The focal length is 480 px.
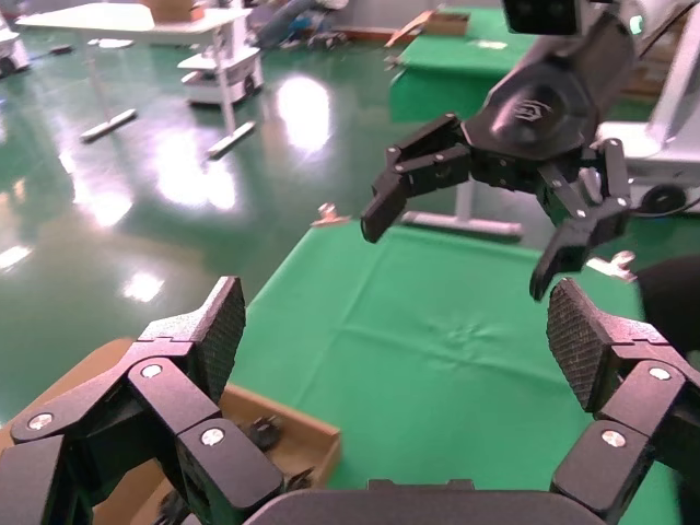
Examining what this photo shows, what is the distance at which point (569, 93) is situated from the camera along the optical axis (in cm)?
27.4

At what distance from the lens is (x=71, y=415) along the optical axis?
0.311ft

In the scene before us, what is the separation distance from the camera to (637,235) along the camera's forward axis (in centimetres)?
195.2

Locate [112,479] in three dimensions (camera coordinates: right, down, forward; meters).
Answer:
(-0.051, 0.046, 0.102)

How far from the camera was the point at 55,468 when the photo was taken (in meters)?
0.081

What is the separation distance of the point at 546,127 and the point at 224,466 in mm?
266

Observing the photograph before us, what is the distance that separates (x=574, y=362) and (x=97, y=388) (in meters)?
0.122

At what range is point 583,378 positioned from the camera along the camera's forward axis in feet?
0.418

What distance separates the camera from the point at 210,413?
0.093 meters

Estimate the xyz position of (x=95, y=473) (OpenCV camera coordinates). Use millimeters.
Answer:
(-52, 43, 99)

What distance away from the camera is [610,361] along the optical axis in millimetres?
115

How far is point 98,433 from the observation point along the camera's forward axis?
0.315 ft

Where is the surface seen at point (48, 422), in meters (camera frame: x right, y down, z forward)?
(-0.058, 0.031, 0.093)

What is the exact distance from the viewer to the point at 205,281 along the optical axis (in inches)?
74.03
